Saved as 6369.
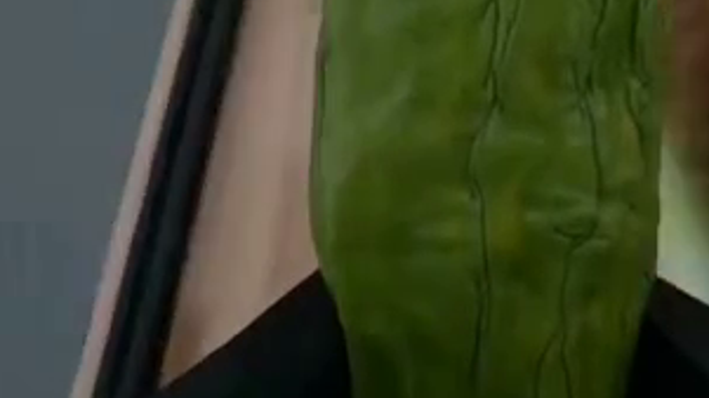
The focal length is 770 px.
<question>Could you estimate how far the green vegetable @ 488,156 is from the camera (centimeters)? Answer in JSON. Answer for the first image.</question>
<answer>{"estimate_cm": 7.2}</answer>
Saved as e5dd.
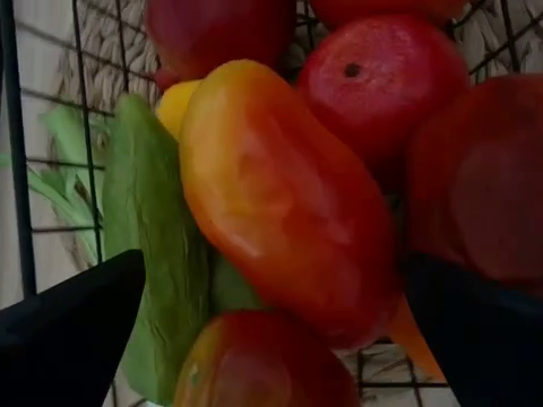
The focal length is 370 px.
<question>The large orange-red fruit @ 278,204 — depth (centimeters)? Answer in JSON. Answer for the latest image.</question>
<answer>{"estimate_cm": 11.2}</answer>
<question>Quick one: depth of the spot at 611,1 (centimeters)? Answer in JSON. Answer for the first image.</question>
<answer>{"estimate_cm": 7.1}</answer>
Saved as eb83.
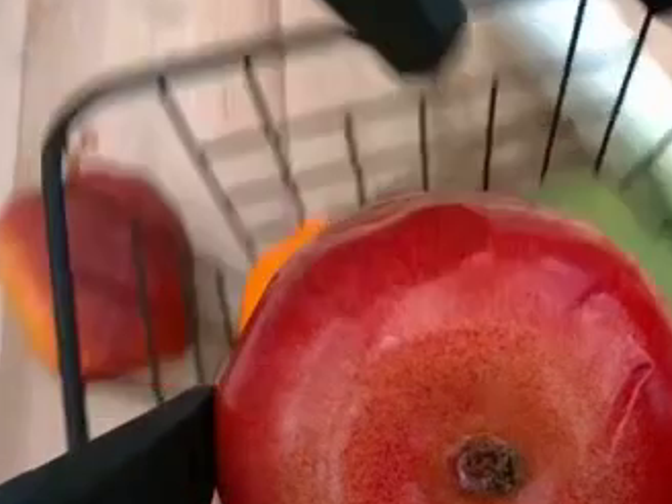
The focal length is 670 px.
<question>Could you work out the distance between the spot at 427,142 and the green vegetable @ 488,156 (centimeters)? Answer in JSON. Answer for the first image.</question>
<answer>{"estimate_cm": 0.6}</answer>
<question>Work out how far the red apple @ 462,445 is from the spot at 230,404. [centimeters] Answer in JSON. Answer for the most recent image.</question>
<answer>{"estimate_cm": 3.4}</answer>
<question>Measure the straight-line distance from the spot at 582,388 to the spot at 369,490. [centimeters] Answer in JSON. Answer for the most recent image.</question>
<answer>{"estimate_cm": 2.7}</answer>
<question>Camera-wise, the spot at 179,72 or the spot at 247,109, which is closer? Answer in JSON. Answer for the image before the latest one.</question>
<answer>{"estimate": "spot at 247,109"}</answer>
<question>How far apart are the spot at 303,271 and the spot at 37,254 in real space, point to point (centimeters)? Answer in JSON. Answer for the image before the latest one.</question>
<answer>{"estimate_cm": 26.6}</answer>
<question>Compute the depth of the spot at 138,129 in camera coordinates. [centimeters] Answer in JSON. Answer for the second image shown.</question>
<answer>{"estimate_cm": 13.3}</answer>
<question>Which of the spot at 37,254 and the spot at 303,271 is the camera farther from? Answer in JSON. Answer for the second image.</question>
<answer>{"estimate": "spot at 37,254"}</answer>
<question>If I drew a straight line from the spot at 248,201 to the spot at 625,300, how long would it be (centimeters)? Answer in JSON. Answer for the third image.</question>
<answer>{"estimate_cm": 26.2}</answer>
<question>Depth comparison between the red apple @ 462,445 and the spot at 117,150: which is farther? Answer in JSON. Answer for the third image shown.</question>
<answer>{"estimate": "spot at 117,150"}</answer>
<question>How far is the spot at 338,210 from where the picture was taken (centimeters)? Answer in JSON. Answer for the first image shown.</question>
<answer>{"estimate_cm": 7.7}</answer>
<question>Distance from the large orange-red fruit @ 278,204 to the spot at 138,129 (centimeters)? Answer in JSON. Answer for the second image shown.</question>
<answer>{"estimate_cm": 6.2}</answer>
